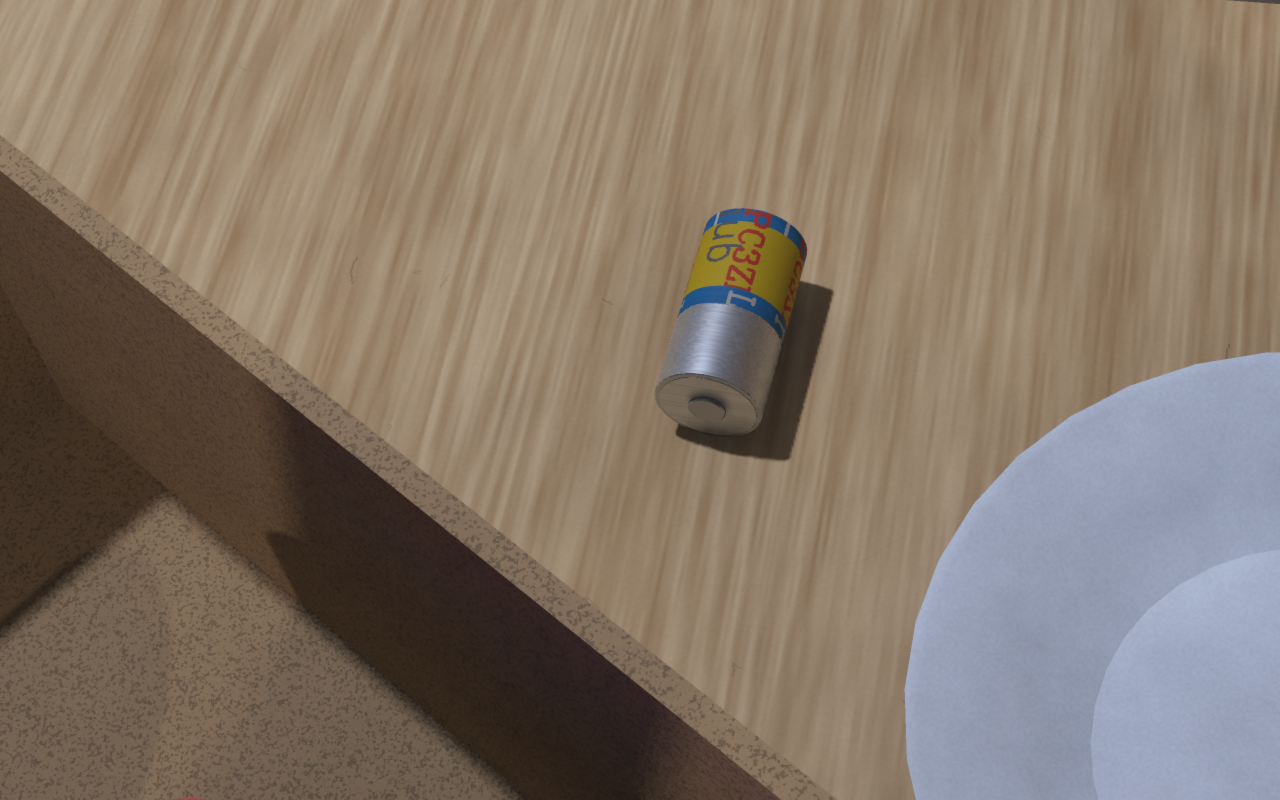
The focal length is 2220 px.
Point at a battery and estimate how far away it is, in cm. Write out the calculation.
Location: (732, 323)
Opposite edges: (699, 432), (767, 212)
Size in pixels = sqrt((767 - 699)**2 + (432 - 212)**2) = 230 px
Actual size ~ 5.6 cm
Depth = focal length * actual size / size in pixels = 2220 * 5.6 / 230 = 54.1 cm
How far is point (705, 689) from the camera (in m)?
0.50
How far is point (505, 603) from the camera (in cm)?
38.8
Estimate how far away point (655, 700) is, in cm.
36.3
